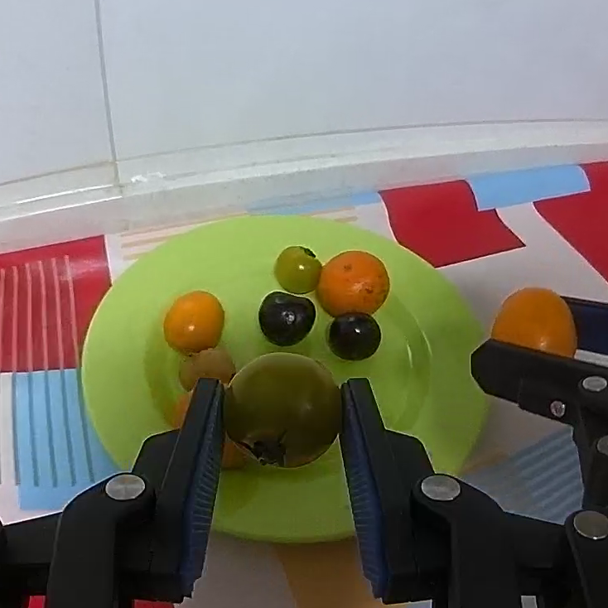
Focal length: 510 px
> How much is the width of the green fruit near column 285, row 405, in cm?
2.6 cm
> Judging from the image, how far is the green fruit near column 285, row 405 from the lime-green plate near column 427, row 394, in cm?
16.8 cm
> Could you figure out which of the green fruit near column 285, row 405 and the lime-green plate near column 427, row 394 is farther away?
The lime-green plate
